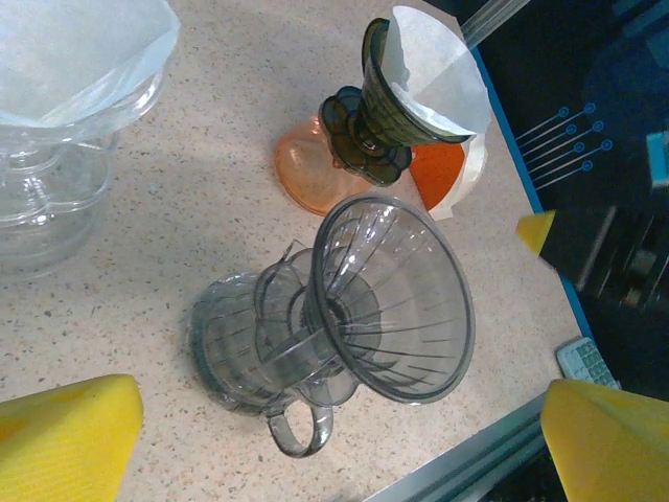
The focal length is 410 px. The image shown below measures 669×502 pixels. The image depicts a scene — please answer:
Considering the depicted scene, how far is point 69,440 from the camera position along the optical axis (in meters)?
0.071

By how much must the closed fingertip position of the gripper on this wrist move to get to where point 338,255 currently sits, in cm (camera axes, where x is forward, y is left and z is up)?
(12.8, -0.1, 3.1)

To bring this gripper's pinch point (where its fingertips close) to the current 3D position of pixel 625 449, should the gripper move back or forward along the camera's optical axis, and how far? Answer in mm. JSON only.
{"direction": "back", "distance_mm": 26}

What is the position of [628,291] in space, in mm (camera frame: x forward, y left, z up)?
(274, -200, -28)

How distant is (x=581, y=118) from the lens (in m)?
0.717

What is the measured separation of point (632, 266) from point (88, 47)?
0.322 metres

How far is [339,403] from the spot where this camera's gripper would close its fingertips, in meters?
0.155

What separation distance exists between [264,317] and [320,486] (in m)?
0.176

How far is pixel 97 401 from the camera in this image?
0.078m

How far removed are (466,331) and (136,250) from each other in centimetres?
23.6

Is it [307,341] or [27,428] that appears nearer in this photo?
[27,428]

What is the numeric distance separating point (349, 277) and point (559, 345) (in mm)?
525

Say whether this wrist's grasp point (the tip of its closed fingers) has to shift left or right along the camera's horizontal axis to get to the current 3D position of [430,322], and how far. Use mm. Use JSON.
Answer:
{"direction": "right", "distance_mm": 53}

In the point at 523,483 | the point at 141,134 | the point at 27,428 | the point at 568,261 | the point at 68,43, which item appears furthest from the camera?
the point at 523,483

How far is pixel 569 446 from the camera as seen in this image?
0.272ft

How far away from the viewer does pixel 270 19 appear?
47.9 cm

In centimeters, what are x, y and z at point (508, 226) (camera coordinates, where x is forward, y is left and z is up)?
(65.1, -28.0, 3.9)

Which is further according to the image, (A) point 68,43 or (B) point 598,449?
(A) point 68,43

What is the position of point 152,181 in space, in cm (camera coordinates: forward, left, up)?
(32.5, 14.6, 5.5)

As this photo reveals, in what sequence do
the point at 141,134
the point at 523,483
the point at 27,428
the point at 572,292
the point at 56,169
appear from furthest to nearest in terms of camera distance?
the point at 572,292
the point at 523,483
the point at 141,134
the point at 56,169
the point at 27,428

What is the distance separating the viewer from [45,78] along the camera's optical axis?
0.131 m

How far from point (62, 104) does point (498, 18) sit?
0.899m

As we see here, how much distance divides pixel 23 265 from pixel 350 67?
0.443 meters

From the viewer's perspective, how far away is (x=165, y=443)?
267mm

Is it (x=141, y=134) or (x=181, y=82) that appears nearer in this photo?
(x=141, y=134)

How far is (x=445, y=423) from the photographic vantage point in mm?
423

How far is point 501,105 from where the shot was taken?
83.1 cm
